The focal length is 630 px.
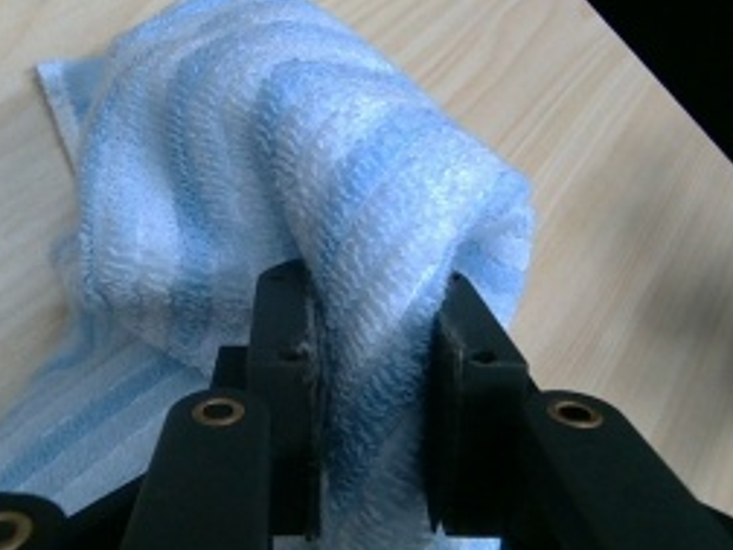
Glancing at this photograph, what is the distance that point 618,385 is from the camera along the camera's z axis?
10.27 inches

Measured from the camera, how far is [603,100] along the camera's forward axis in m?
0.33

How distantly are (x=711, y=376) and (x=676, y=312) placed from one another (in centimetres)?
3.1

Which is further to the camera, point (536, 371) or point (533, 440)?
point (536, 371)

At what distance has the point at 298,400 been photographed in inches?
2.97

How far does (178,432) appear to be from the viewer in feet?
0.21

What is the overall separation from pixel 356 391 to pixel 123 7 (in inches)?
7.19

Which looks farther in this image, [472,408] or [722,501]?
[722,501]

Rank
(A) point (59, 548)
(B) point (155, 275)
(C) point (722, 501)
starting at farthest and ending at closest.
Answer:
1. (C) point (722, 501)
2. (B) point (155, 275)
3. (A) point (59, 548)

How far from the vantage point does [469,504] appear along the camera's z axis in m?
0.08

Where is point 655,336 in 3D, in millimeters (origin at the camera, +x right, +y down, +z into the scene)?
(122, 26, 283)

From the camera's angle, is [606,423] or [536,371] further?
[536,371]

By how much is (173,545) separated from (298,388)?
27mm

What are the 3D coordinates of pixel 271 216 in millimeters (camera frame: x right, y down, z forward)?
(-16, -9, 102)

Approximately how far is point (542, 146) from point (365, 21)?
3.80 inches

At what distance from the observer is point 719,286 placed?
0.32m

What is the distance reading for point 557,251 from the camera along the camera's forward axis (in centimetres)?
27.1

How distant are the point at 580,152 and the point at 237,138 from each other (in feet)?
0.79

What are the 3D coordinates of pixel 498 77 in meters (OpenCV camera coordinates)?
(0.060, -0.091, 0.296)

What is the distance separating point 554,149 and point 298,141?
0.746 ft

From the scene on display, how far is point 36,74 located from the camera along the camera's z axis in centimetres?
18.4

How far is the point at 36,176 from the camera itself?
0.568ft

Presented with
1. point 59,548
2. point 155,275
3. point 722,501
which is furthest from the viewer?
point 722,501
